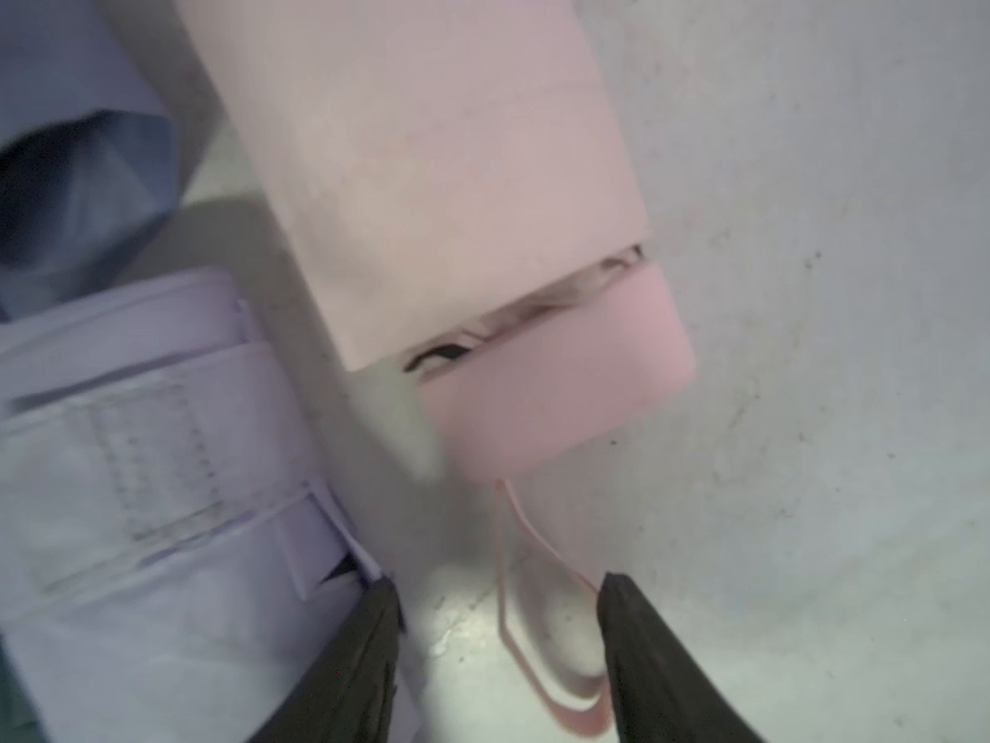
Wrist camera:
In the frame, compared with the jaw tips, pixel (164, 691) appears lower.
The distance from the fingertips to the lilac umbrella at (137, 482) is 7.6cm.
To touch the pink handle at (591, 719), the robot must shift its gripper 2.4cm to the right, 3.6cm down and 0.4cm back.
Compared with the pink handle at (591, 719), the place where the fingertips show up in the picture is higher.
